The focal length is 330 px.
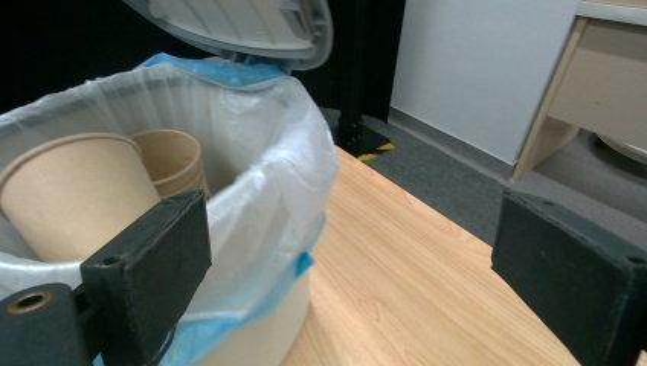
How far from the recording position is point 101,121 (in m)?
0.269

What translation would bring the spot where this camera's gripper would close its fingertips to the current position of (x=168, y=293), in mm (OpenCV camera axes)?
(-42, 17, -41)

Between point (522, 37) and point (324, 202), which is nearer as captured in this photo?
point (324, 202)

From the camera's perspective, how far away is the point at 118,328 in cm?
6.0

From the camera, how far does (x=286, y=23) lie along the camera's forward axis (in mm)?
212

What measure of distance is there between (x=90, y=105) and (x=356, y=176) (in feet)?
1.246

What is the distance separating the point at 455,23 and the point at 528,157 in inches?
25.60

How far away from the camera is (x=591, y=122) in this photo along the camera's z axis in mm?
1169

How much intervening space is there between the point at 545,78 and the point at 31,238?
1.479 m

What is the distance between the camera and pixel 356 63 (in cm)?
145.4

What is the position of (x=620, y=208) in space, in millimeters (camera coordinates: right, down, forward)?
(1188, 101, 1312)

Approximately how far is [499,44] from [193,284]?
1.503 m

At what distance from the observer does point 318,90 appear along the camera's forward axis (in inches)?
68.87

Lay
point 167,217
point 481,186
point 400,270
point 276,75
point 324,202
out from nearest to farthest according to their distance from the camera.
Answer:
1. point 167,217
2. point 324,202
3. point 276,75
4. point 400,270
5. point 481,186

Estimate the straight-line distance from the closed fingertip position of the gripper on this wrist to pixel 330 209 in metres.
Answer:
0.381

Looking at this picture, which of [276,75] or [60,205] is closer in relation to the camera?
[60,205]

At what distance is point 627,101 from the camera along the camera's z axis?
106.3cm

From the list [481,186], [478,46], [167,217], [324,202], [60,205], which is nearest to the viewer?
[167,217]

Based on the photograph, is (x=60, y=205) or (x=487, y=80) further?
(x=487, y=80)

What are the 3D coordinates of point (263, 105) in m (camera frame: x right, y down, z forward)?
(-0.046, -0.060, 0.260)

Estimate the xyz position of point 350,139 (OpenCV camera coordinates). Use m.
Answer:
(0.145, -0.227, 1.733)

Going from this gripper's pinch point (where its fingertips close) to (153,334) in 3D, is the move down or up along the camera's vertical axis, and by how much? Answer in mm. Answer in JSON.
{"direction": "down", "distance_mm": 24}

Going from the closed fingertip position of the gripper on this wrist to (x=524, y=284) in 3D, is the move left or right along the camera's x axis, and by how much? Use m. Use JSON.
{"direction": "right", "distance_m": 0.043}

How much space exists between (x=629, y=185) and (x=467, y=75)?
840 mm

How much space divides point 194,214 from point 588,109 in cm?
146.8

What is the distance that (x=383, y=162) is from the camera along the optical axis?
63.77 inches

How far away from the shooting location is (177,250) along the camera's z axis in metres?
0.075
